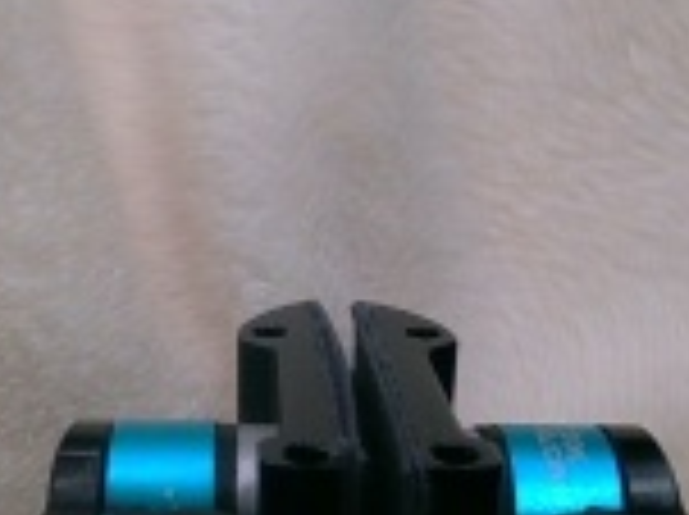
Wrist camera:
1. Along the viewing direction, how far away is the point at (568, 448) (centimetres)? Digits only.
8.5
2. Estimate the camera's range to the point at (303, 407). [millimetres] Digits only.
87
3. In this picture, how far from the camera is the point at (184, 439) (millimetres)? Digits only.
84
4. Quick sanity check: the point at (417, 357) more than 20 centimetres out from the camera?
no
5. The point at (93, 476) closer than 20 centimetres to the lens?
yes
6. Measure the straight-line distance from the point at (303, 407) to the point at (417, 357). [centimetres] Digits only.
1.4
